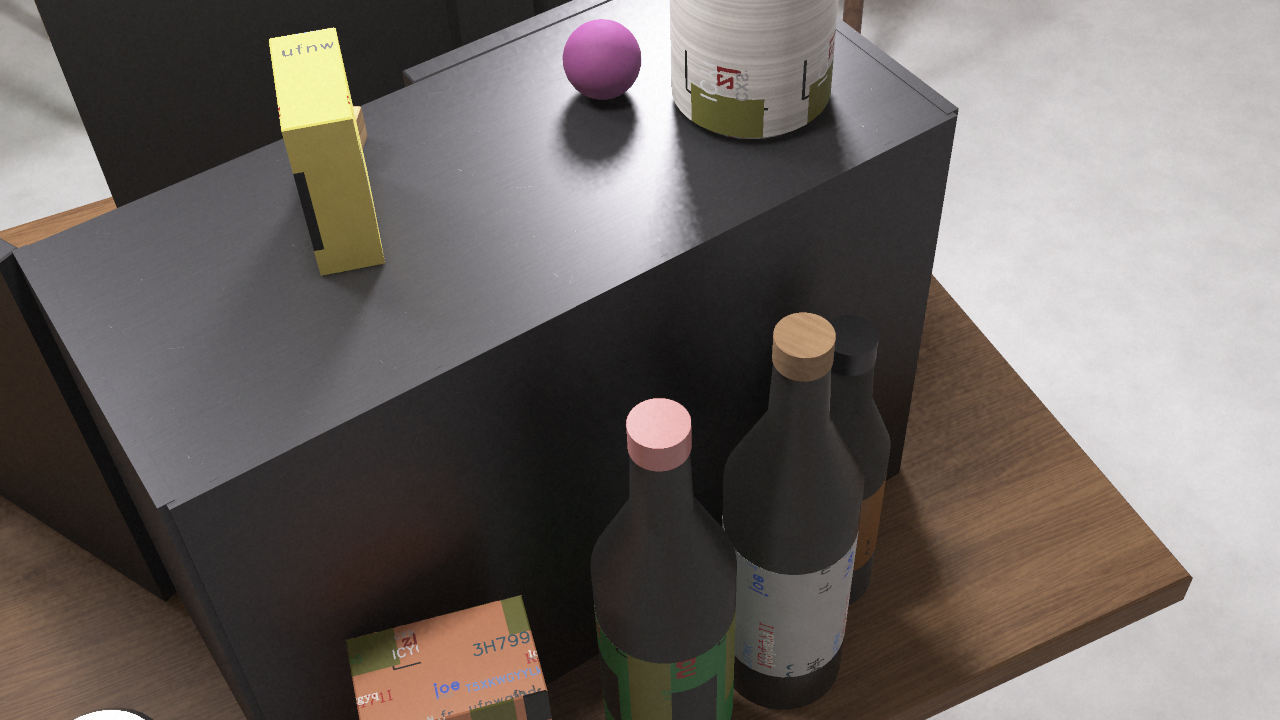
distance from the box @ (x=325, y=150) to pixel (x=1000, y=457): 22.2 inches
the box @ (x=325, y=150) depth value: 26.7 inches
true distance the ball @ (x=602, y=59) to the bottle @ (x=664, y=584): 10.9 inches
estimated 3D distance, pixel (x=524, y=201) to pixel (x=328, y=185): 4.4 inches
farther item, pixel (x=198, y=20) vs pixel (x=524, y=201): pixel (x=198, y=20)
